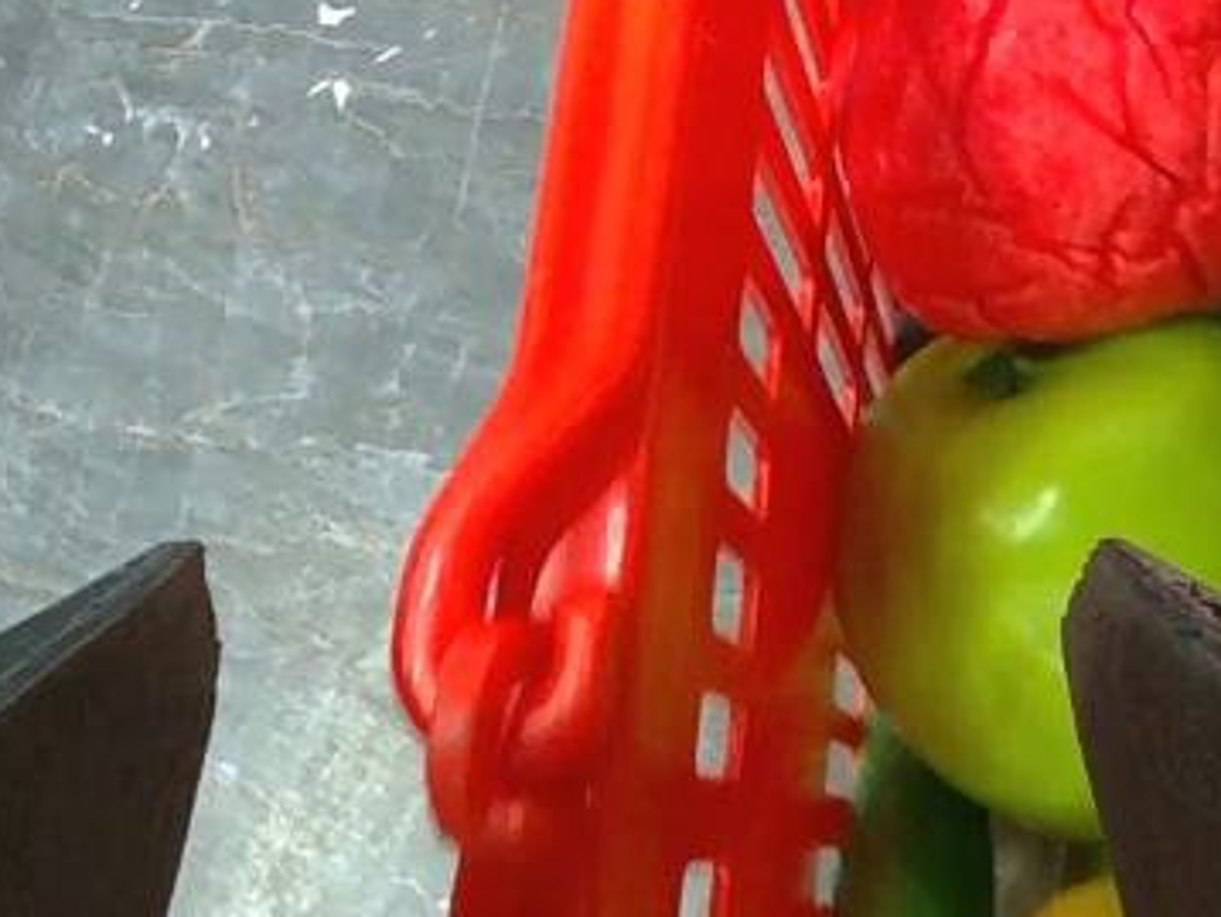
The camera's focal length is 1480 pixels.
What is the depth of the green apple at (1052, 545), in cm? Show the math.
True span ≈ 6.8 cm
Edges: (1005, 811), (1089, 345)
Apparent span = √((1089 − 1005)² + (811 − 345)²) = 474 px
Depth = focal length × true span ÷ apparent span = 1480 × 6.8 ÷ 474 = 21.2 cm
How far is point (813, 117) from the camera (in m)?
0.205
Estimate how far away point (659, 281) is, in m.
0.143
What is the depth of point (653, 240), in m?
0.141
